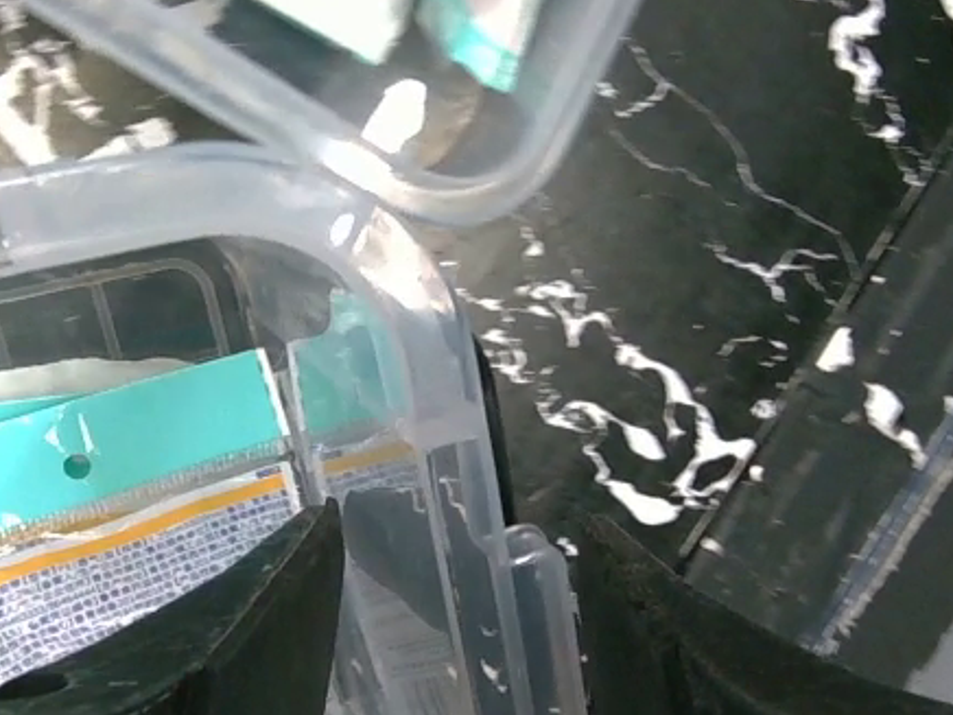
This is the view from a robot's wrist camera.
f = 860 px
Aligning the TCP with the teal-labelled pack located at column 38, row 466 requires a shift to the left.
